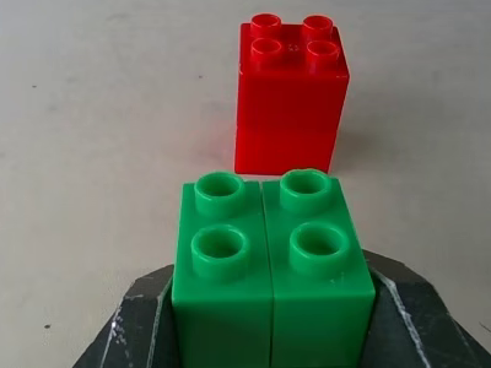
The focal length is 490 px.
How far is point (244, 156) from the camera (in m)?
0.159
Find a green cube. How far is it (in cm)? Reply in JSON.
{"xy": [265, 310], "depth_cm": 7.9}
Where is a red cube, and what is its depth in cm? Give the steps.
Location: (293, 95)
Opposite edges: (238, 93), (345, 97)
Apparent span = sqrt((345 - 238)^2 + (97 - 93)^2) = 107 px
Actual span: about 3.1 cm
Depth = focal length * actual span / apparent span = 490 * 3.1 / 107 = 14.2 cm
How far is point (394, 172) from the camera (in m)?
0.154
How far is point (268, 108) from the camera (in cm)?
14.6
